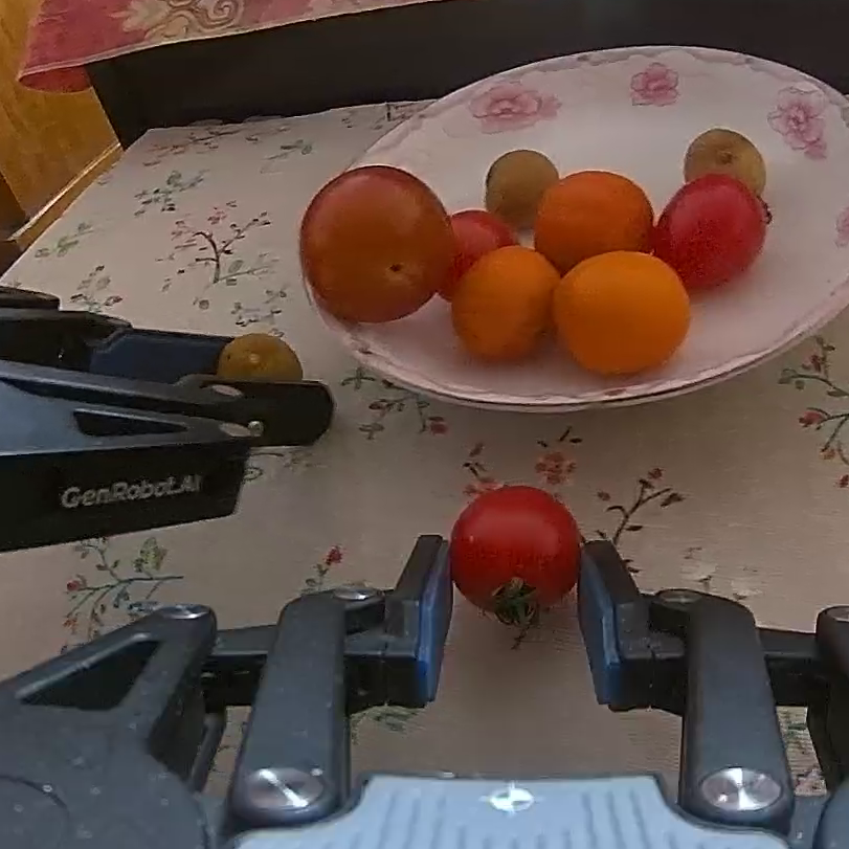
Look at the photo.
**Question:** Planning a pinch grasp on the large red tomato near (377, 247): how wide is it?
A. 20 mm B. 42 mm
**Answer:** B

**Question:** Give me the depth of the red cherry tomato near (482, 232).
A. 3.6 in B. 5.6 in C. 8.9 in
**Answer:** C

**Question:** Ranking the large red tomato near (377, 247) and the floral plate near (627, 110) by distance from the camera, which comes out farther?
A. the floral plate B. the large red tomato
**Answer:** A

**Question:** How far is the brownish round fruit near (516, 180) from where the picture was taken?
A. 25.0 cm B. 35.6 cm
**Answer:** A

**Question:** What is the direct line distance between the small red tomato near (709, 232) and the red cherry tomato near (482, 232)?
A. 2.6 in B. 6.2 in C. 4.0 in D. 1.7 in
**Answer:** A

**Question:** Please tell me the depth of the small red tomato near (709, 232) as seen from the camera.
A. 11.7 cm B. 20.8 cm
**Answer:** B

